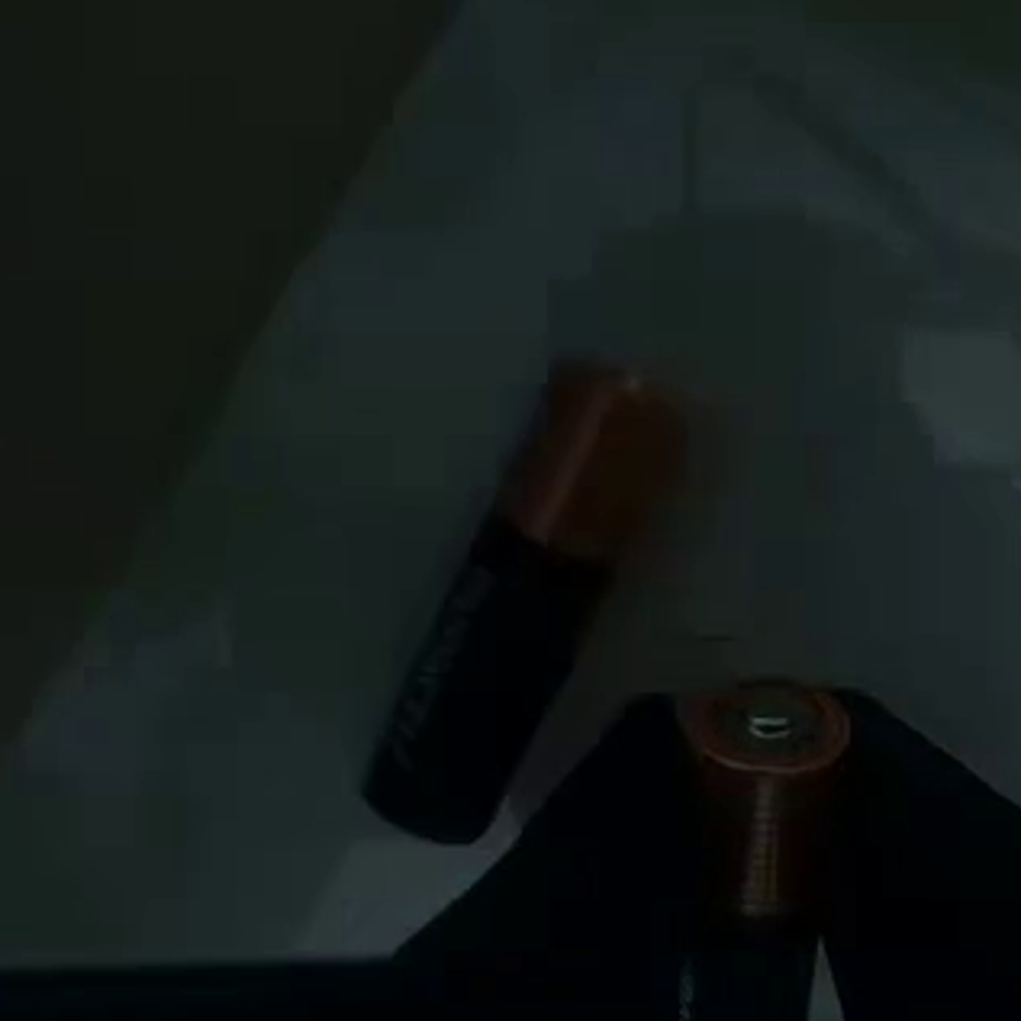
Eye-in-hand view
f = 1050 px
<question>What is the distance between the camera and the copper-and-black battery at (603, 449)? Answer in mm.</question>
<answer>99</answer>
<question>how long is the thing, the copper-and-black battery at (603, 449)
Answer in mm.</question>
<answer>51</answer>
